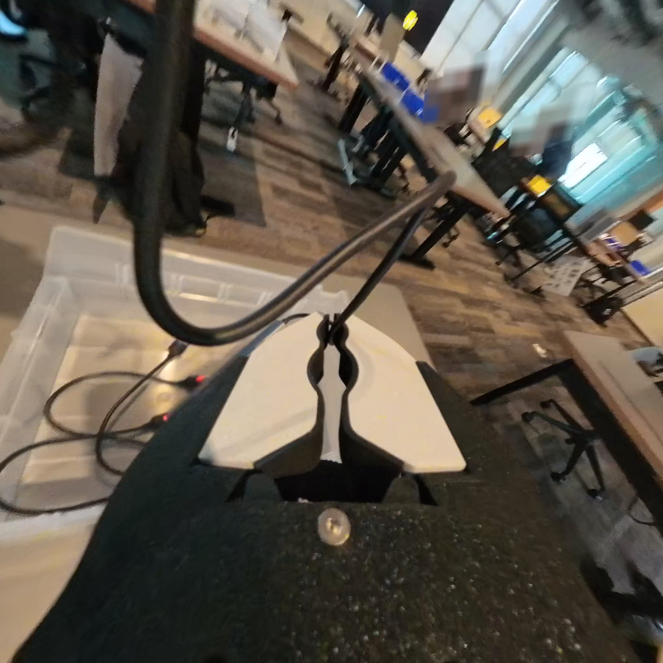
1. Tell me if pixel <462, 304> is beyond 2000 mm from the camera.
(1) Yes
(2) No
1
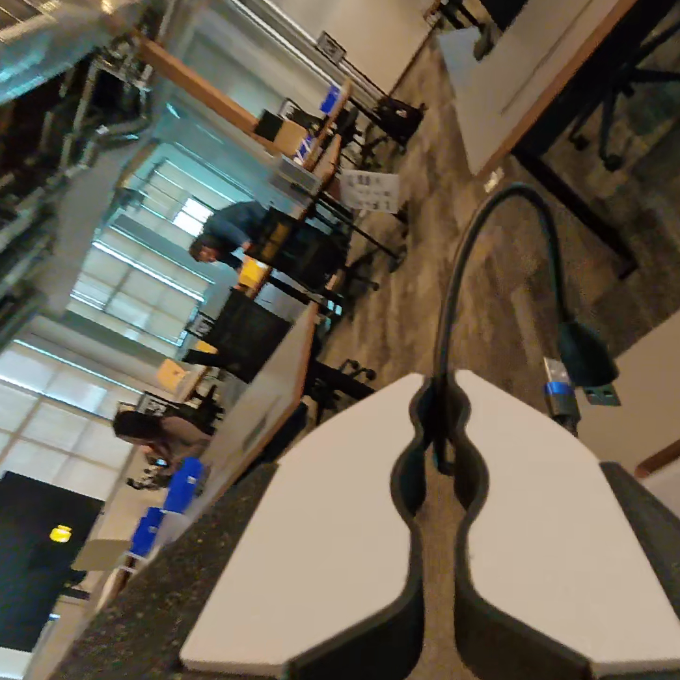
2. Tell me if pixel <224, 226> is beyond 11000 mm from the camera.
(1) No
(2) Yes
1
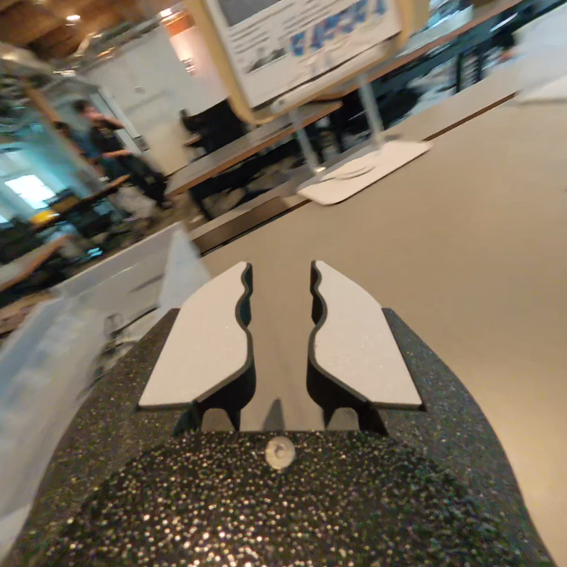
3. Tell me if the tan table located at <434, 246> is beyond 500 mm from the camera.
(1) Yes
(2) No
2
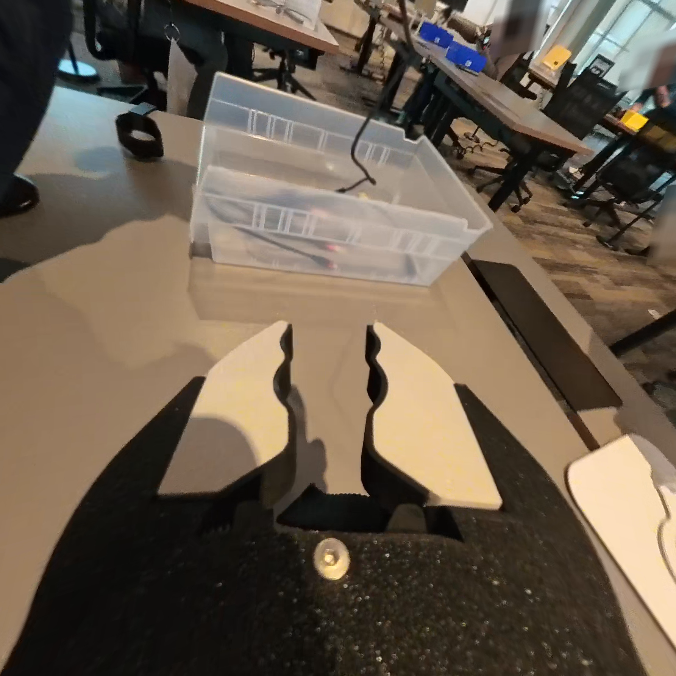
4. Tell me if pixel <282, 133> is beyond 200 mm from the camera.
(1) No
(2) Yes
2
